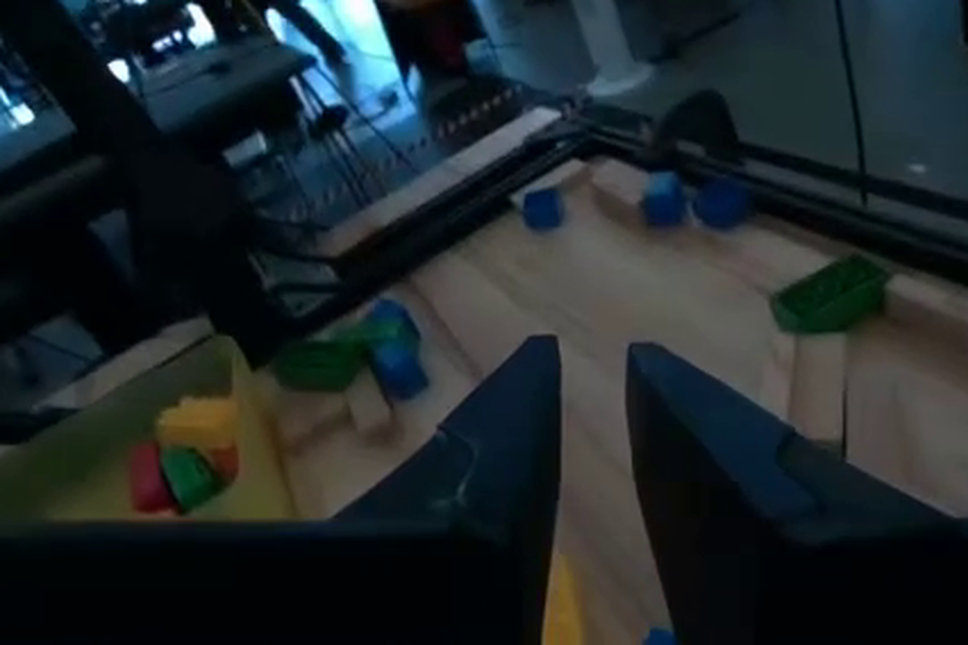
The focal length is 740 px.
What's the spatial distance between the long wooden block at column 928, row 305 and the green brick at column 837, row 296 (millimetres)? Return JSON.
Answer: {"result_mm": 49}
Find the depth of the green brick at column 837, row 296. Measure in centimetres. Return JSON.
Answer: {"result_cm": 42.8}
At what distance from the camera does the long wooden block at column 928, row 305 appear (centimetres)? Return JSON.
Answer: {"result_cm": 39.3}
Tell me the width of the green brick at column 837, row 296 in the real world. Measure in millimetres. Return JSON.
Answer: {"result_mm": 38}
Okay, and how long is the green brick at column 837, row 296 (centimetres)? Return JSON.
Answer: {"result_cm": 6.6}
